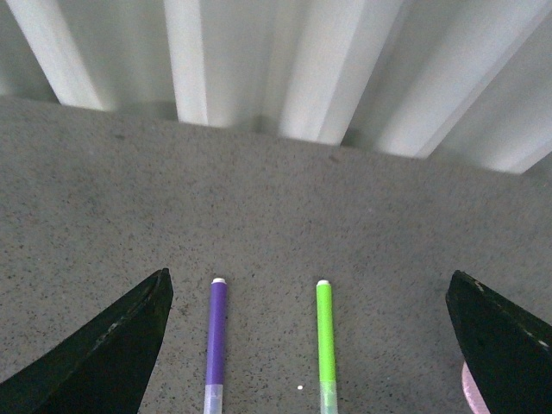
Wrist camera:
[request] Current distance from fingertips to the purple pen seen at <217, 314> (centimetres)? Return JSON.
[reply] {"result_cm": 25.0}
